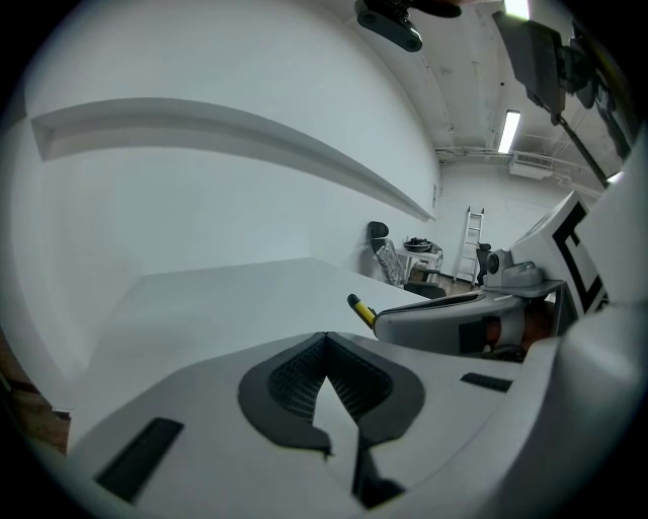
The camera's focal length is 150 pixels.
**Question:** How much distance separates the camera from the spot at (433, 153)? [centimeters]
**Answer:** Approx. 250.4 cm.

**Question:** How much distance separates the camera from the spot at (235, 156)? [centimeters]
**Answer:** Approx. 61.2 cm.

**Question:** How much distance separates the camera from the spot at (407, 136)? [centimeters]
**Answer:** Approx. 151.0 cm.

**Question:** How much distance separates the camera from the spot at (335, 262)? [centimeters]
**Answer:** Approx. 127.7 cm.

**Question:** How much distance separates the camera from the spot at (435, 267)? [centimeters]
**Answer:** Approx. 189.3 cm.

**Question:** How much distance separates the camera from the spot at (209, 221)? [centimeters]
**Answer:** Approx. 61.2 cm.

